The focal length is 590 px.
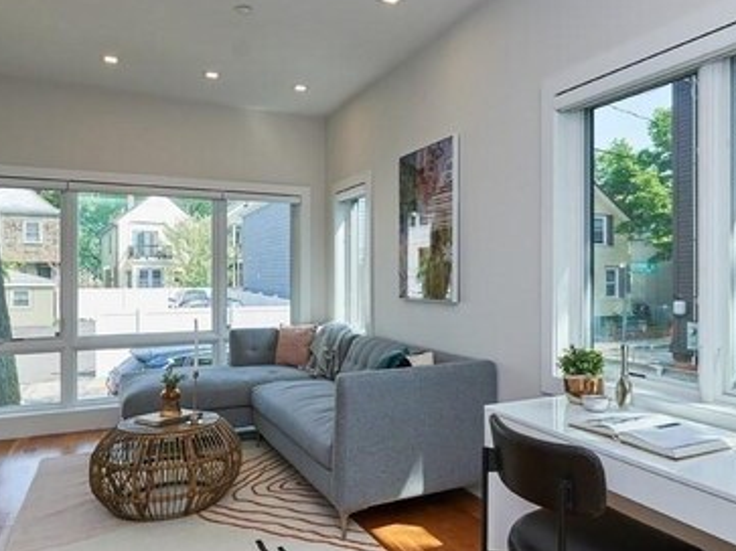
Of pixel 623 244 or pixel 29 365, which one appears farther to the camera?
pixel 29 365

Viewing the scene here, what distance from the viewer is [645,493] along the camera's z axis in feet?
5.25

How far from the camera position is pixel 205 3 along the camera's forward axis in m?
3.41

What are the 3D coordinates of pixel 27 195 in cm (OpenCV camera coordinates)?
(-266, -64, 496)

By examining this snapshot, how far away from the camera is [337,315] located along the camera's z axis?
5.62 m

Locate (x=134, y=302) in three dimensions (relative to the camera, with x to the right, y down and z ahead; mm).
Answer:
(-1950, 227, 5246)

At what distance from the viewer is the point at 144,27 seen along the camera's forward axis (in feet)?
12.4

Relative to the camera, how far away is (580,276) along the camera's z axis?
2.67 metres

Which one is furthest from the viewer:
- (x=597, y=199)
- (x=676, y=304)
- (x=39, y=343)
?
(x=39, y=343)

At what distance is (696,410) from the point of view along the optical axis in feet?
6.52

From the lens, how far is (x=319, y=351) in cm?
482

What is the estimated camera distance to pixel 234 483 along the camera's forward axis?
3489 mm

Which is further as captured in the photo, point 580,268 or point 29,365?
point 29,365

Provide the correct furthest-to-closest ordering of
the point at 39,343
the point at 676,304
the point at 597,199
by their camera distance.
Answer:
the point at 39,343, the point at 597,199, the point at 676,304

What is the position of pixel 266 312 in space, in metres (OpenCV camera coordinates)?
(-0.93, 0.35, 5.71)

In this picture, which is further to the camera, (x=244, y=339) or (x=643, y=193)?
(x=244, y=339)

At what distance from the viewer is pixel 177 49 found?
13.5 feet

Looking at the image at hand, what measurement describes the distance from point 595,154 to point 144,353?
4.13m

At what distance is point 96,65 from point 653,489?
4.55 meters

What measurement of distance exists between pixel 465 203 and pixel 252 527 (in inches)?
81.3

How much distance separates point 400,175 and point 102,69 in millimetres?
2369

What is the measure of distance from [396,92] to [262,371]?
2.37m

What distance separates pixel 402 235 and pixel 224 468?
1920 mm
